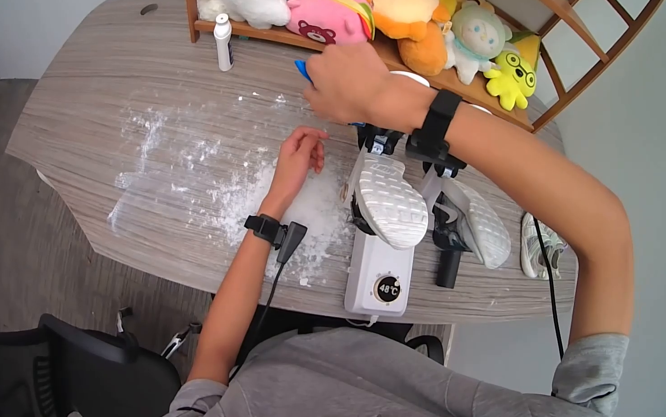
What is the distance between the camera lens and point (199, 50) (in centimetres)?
53.4

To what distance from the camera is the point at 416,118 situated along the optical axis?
222mm

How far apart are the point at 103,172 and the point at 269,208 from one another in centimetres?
37.1

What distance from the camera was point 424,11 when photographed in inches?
18.71

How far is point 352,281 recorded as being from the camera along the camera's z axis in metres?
0.478

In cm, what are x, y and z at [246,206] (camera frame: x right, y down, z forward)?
(-15.3, -0.2, 47.7)

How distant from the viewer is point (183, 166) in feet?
1.518

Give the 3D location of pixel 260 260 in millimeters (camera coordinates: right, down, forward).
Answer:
(-111, 81, 413)

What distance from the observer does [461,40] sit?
21.94 inches

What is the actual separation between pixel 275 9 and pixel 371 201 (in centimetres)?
44.7

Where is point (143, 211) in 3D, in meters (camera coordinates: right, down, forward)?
(-0.348, 0.010, 0.426)

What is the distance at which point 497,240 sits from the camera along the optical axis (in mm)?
291

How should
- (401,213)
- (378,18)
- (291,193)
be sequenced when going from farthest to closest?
1. (378,18)
2. (291,193)
3. (401,213)

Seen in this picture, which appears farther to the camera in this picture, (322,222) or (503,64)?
(503,64)

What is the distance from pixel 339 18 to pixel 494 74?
483mm

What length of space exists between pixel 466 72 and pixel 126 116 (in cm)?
84.2

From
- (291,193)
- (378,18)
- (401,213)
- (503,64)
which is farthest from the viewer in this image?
(503,64)

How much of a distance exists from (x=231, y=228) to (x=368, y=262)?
23.9 cm

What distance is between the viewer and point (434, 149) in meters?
0.225

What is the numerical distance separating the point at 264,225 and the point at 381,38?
527mm

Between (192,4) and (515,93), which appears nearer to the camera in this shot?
(192,4)

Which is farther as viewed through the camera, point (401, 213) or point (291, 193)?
point (291, 193)

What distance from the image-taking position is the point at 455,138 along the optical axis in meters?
0.211
